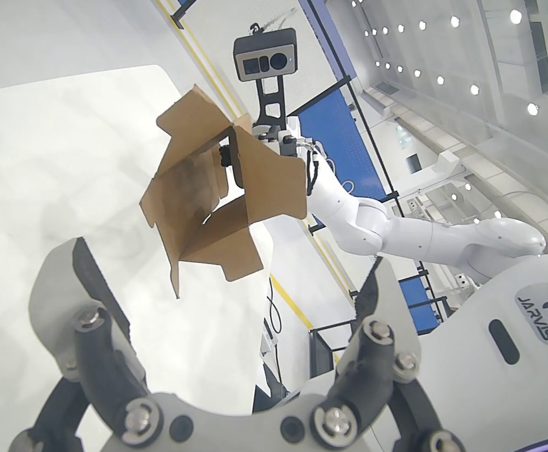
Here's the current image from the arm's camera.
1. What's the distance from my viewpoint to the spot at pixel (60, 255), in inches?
3.0
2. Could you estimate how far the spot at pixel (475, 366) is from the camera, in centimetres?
38.8
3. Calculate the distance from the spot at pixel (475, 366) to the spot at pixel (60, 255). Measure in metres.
0.521
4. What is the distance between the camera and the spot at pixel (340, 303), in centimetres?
339.9
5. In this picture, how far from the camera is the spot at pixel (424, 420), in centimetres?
6.9
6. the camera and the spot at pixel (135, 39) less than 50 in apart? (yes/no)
no
